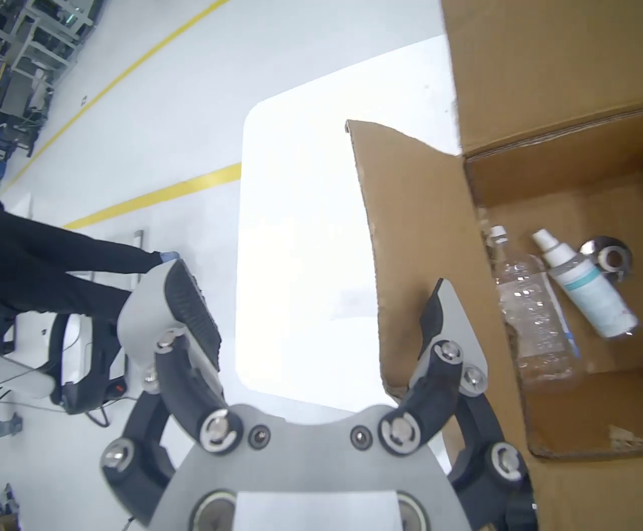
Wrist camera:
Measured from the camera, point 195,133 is 5.1ft away.
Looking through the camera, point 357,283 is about 1.2ft away.
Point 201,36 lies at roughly 5.4ft from the camera.
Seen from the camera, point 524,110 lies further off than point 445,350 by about 0.3ft.
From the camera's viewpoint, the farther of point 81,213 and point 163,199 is point 81,213.
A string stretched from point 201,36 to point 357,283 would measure 7.6ft.
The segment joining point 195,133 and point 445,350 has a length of 6.3ft.
